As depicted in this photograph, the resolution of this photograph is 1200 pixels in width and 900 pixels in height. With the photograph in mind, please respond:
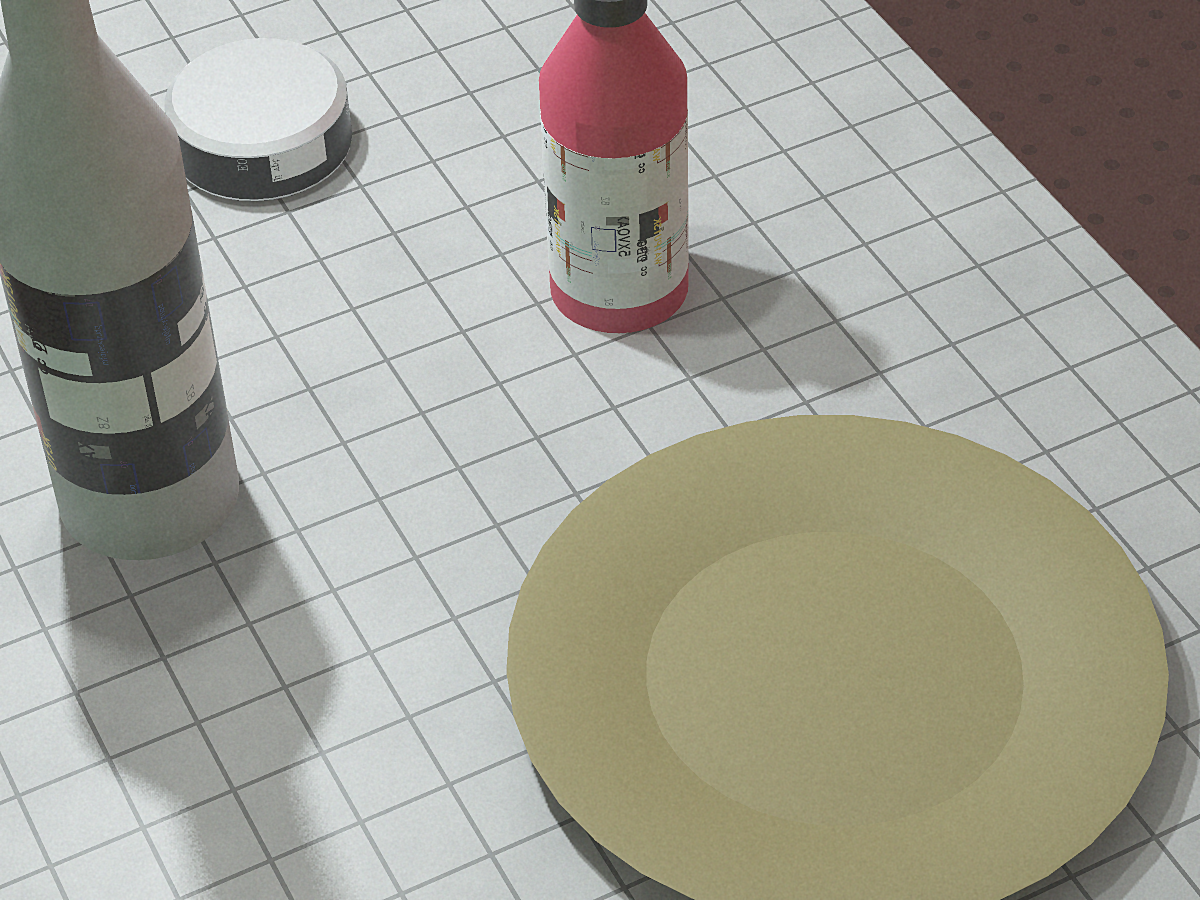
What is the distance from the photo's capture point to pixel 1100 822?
1.032 meters

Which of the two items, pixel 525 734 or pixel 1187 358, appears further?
pixel 1187 358

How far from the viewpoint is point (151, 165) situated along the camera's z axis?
1.029m

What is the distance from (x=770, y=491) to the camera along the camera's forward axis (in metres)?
1.159

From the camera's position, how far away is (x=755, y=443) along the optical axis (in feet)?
3.840

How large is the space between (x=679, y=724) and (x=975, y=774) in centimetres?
11.5

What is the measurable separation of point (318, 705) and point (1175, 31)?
185.9 cm

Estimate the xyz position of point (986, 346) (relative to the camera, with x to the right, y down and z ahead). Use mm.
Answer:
(169, -45, 1228)

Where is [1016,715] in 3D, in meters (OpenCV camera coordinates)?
(0.160, 0.102, 1.083)

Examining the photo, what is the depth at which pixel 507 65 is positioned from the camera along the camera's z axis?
137.0 cm

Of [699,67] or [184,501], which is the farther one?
[699,67]

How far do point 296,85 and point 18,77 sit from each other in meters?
0.315

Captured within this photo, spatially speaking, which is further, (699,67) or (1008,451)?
(699,67)

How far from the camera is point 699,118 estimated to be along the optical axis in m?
1.339

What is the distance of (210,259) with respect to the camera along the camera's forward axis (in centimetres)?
128.0

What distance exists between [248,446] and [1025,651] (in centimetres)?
34.0

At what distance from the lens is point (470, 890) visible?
3.410 ft
